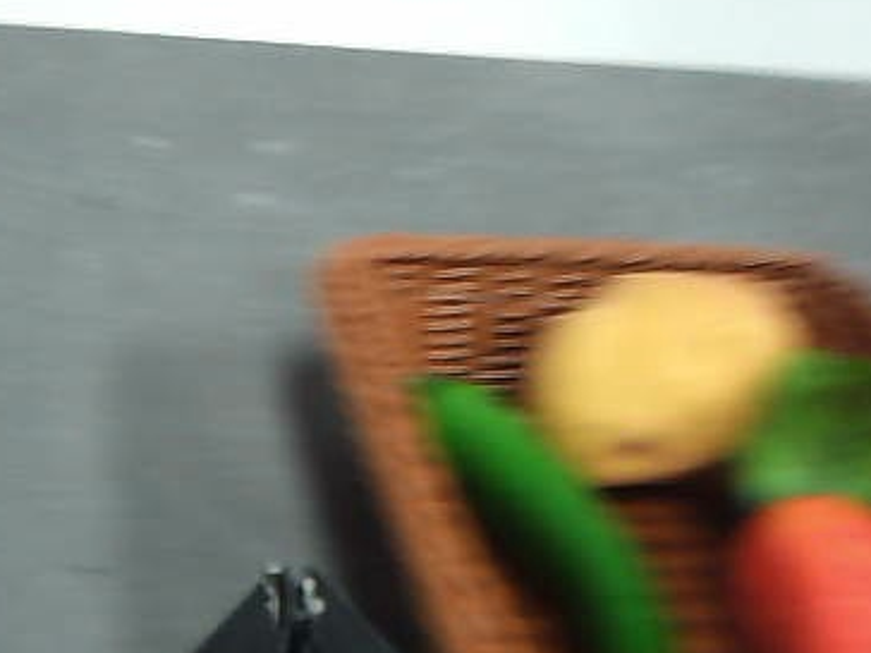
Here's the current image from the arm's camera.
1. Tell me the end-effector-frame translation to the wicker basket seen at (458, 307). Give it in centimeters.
5.6 to the right; 3.1 down; 23.8 forward
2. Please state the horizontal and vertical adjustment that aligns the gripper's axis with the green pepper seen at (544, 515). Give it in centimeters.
6.6 to the right; 5.9 down
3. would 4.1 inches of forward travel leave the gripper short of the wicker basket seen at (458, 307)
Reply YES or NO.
YES
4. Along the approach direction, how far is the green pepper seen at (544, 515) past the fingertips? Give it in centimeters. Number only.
13.9
